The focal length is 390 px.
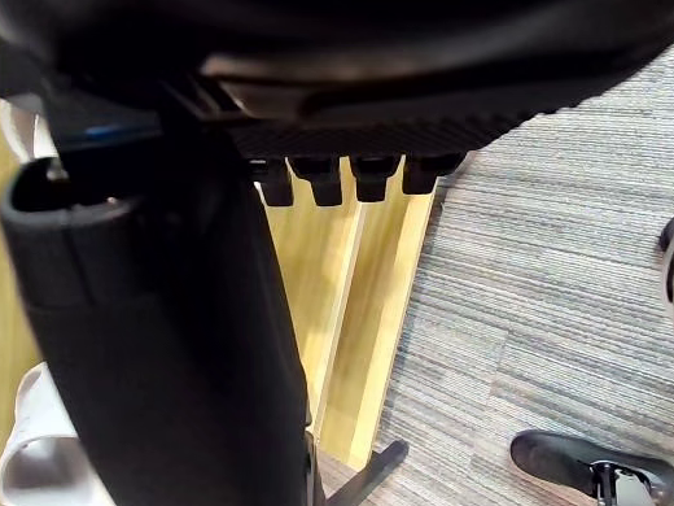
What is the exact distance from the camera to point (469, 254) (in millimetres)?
600

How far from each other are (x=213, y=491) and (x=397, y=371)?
625 mm

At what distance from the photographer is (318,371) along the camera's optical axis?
16.78 inches

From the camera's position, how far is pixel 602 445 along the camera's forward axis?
511 mm

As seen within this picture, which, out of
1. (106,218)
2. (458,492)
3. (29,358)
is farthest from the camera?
(458,492)

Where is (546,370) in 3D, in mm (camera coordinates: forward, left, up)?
(546, -290, -163)

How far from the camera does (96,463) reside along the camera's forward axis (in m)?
0.062

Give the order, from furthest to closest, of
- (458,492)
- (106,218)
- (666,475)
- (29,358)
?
1. (458,492)
2. (666,475)
3. (29,358)
4. (106,218)

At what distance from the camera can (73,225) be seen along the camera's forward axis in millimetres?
46

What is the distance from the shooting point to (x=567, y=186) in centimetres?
53.9

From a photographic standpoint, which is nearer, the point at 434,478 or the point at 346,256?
the point at 346,256

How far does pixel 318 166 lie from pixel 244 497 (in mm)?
87

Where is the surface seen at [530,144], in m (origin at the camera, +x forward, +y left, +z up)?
(0.563, -0.275, 0.153)

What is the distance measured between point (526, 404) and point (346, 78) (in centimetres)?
62.0

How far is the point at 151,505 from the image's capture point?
0.064 meters

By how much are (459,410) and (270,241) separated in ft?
2.022

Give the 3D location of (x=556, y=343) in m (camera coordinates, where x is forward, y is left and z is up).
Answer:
(0.541, -0.301, -0.124)

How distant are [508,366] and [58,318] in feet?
2.016

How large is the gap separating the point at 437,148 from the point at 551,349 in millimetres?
565

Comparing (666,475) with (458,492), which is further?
(458,492)

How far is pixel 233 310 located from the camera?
0.198 ft

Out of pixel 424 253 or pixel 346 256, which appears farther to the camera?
pixel 424 253

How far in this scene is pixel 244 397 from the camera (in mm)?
63
